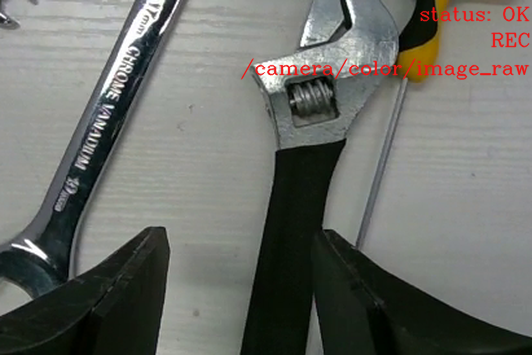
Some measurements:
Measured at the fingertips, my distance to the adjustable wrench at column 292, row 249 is 0.034 meters.
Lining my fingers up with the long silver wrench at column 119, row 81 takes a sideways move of 0.042 meters to the left.
